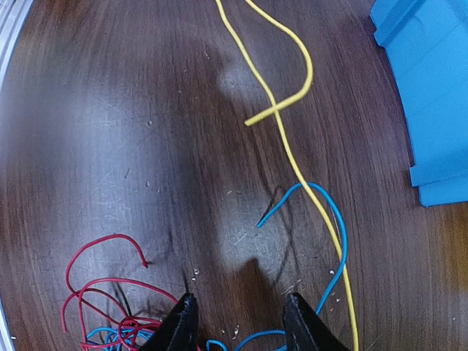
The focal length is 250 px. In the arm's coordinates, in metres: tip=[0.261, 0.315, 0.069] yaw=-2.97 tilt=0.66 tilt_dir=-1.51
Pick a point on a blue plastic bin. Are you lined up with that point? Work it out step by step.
Blue plastic bin: pixel (421, 33)
Spot straight below the gripper: (234, 281)
Error right in the image: about 0.147 m
Error up in the image: about 0.170 m
Image right, in the arm's axes = (cos(yaw), sin(yaw)) = (cos(-2.97), sin(-2.97)) = (-0.985, -0.171)
Image up, in the arm's axes = (-sin(yaw), cos(yaw)) = (0.171, -0.985)
Move = error right * image right + error up * image up = 0.147 * (-0.985, -0.171) + 0.170 * (0.171, -0.985) = (-0.116, -0.193) m
Target = tip + move = (0.261, 0.315) + (-0.116, -0.193) = (0.145, 0.122) m
Length of the move = sqrt((-0.116)^2 + (-0.193)^2) = 0.225 m
Lined up (within 0.02 m)? 0.225 >= 0.02, so no
